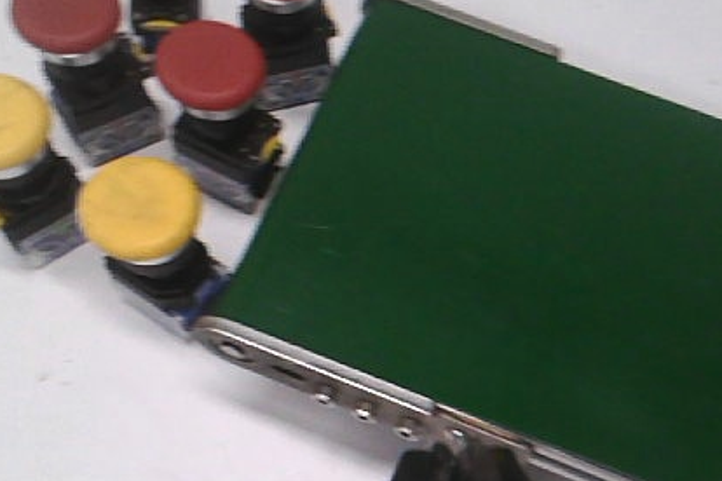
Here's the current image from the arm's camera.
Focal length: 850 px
[request] If the red button seen at (63, 7) were shoved to the right across the picture, would it head toward the middle or the edge?
[reply] the middle
[request] If this photo were printed mirror-reversed across a two-page spread, which page would the red button seen at (63, 7) be on, left or right?
[reply] right
[request] Does dragging the yellow button seen at (142, 204) rightward take it away from the middle of the image?
[reply] no
